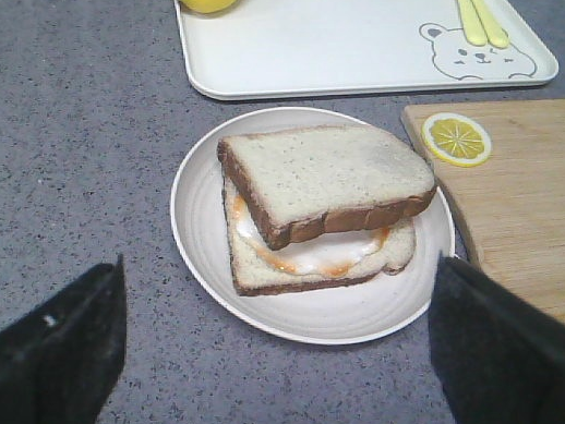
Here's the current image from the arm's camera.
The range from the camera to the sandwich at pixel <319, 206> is 333 millimetres.
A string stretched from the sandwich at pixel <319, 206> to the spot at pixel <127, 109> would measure 201 millimetres.
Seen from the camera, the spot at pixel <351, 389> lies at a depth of 331 millimetres.
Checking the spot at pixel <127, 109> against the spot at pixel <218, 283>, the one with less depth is the spot at pixel <218, 283>.
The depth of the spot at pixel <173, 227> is 346 millimetres.
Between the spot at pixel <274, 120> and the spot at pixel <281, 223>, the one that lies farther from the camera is the spot at pixel <274, 120>.
